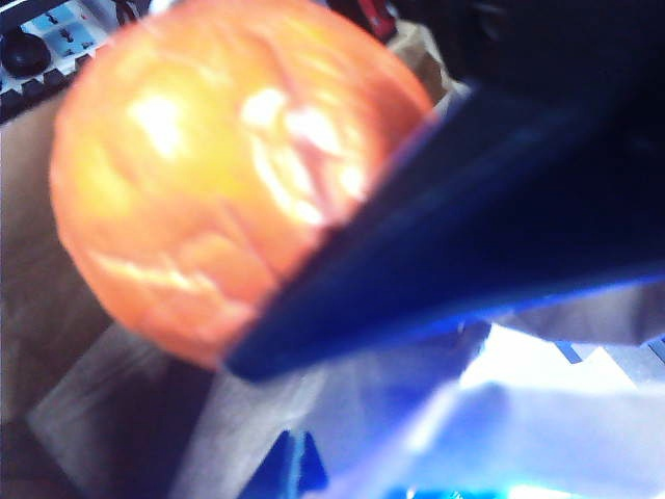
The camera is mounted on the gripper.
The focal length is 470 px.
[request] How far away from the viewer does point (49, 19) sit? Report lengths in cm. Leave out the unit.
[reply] 43.9
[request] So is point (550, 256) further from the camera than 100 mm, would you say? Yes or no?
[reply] No
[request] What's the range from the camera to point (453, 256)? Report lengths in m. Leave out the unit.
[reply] 0.077
